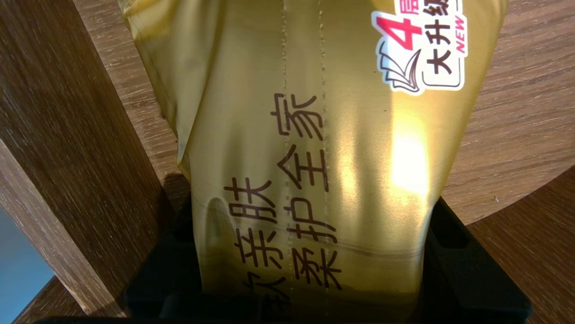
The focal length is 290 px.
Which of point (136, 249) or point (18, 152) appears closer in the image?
point (18, 152)

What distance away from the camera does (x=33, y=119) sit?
0.313 ft

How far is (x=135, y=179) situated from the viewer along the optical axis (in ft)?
0.47

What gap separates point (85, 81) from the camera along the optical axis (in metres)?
0.12

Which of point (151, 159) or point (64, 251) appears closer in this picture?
point (64, 251)

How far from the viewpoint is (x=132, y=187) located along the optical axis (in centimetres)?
14.1

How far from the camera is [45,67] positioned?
105 millimetres

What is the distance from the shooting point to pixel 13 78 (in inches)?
3.61

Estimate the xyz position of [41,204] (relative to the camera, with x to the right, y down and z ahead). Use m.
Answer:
(-0.080, 0.012, 0.093)

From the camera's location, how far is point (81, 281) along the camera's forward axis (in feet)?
0.35

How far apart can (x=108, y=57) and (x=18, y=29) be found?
1.59 inches

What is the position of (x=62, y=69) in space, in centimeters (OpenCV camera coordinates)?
(-8.8, -3.7, 11.2)

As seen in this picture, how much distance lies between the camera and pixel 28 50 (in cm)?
9.9

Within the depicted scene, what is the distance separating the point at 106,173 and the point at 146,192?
0.098 ft

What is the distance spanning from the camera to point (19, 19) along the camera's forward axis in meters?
0.10

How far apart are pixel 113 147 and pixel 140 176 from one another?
0.02m

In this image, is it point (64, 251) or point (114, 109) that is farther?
point (114, 109)

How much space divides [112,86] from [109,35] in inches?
0.90

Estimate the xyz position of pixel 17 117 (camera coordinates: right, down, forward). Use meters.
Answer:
(-0.084, -0.015, 0.090)

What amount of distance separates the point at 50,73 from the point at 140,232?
2.95 inches
